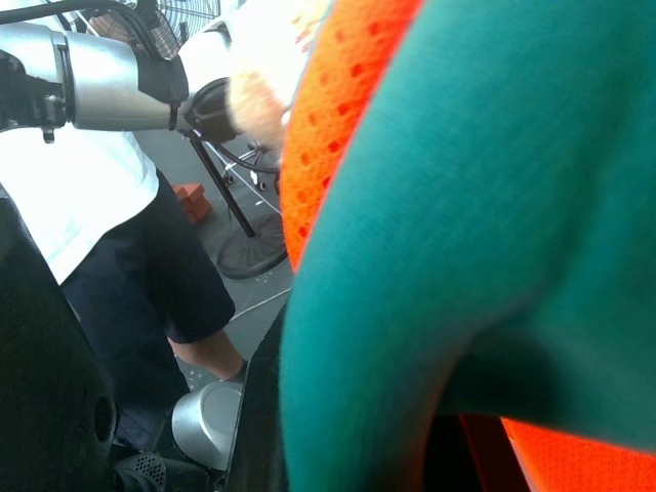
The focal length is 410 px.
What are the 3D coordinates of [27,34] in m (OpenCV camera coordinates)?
(-0.187, -0.134, 0.254)

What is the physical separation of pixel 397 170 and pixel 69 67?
0.302 metres

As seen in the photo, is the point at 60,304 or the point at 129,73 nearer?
the point at 60,304

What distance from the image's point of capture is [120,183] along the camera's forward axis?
0.579m

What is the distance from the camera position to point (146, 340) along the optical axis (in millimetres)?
616

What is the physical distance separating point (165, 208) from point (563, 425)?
699 millimetres

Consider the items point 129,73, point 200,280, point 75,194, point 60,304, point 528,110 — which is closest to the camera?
point 528,110

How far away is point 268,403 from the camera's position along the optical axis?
64 millimetres

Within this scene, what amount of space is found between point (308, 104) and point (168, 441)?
0.375 m

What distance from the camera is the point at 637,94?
4.6cm

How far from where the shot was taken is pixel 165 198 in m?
0.688

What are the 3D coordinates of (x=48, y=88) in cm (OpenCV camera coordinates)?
(-18.1, -10.4, 26.4)

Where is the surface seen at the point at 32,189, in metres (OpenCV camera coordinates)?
(-0.360, -0.070, 0.496)

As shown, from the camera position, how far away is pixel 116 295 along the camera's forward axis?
58.5 cm

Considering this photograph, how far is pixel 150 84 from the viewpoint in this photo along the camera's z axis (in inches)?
11.47

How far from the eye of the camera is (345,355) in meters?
0.052

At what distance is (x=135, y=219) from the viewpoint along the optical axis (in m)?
0.627

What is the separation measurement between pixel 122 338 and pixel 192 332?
8.57 inches

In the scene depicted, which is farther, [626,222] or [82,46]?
[82,46]

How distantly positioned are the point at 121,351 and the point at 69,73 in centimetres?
43.3

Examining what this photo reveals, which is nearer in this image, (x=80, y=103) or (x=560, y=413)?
(x=560, y=413)

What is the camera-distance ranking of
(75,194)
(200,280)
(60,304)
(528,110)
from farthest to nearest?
(200,280) > (75,194) > (60,304) > (528,110)
